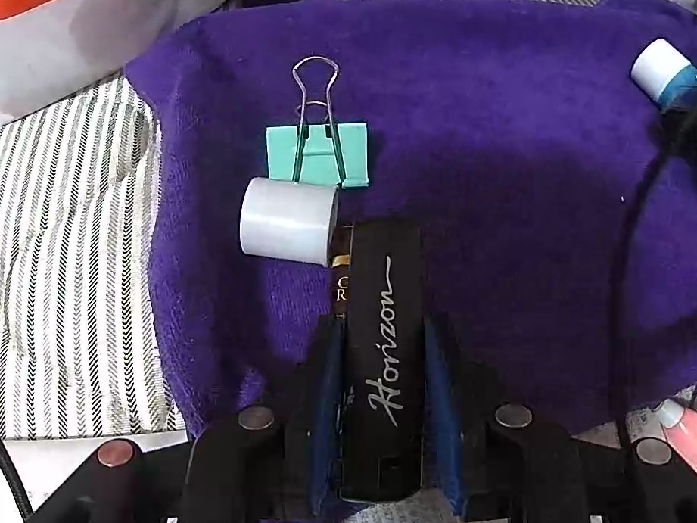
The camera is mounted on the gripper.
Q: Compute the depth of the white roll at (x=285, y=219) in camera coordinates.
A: 15.5 centimetres
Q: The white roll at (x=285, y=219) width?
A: 3.2 centimetres
